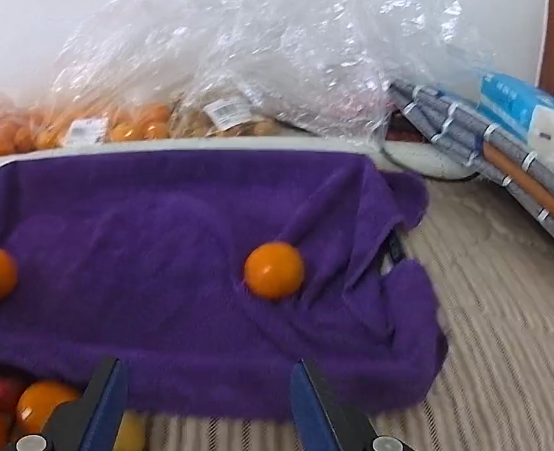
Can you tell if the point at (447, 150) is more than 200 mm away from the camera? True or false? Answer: True.
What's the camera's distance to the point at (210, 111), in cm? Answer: 39.1
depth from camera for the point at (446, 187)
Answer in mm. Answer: 369
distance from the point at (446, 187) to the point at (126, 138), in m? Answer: 0.315
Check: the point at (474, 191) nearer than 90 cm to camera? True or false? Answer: True.
